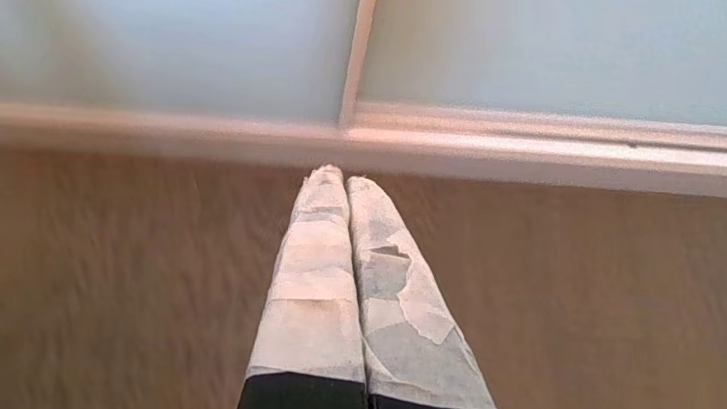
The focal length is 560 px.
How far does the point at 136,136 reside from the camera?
0.739 m

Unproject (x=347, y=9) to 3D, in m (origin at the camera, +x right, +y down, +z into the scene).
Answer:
(-0.017, -0.198, 0.570)

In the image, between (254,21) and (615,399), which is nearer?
(254,21)

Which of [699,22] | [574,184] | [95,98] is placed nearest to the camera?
[699,22]

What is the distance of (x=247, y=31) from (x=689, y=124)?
0.542m

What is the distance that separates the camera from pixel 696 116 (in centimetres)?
71.3

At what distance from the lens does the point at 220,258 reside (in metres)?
0.726

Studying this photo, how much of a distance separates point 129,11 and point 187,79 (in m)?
0.115

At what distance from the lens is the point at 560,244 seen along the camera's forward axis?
810 mm

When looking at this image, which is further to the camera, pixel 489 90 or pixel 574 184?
pixel 574 184

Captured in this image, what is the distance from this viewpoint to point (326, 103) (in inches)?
27.46

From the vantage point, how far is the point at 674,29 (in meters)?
0.581

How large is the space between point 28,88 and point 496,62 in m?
0.570

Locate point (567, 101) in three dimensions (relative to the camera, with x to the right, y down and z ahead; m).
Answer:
(0.235, -0.120, 0.685)

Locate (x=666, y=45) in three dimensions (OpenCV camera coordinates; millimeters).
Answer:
(299, -159, 598)

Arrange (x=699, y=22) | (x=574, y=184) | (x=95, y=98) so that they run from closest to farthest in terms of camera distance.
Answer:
(x=699, y=22), (x=95, y=98), (x=574, y=184)

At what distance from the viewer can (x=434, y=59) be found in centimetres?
63.1

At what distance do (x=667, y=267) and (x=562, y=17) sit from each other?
0.438 m

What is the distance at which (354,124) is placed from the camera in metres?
0.742

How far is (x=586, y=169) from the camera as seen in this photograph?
2.648 ft

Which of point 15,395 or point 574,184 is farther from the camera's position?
point 574,184

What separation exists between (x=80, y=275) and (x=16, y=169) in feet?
0.638

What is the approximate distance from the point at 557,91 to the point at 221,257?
45.8 centimetres
